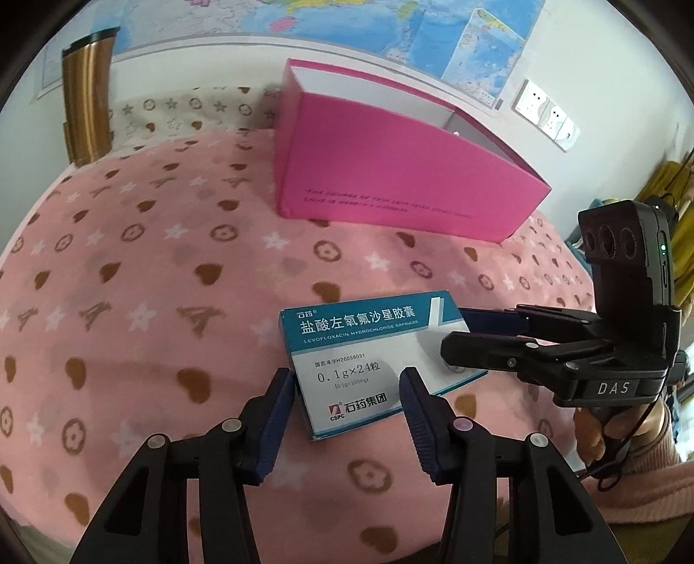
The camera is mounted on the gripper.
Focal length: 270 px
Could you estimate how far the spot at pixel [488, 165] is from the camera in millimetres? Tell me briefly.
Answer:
From where the picture was taken, the spot at pixel [488, 165] is about 191 millimetres away.
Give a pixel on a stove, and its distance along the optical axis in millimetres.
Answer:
I don't see any stove in this image.
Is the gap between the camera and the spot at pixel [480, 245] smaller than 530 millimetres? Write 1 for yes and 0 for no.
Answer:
1
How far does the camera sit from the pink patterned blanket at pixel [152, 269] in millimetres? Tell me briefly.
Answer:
The z-distance from the camera to the pink patterned blanket at pixel [152, 269] is 141 millimetres.
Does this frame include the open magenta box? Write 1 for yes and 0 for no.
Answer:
1
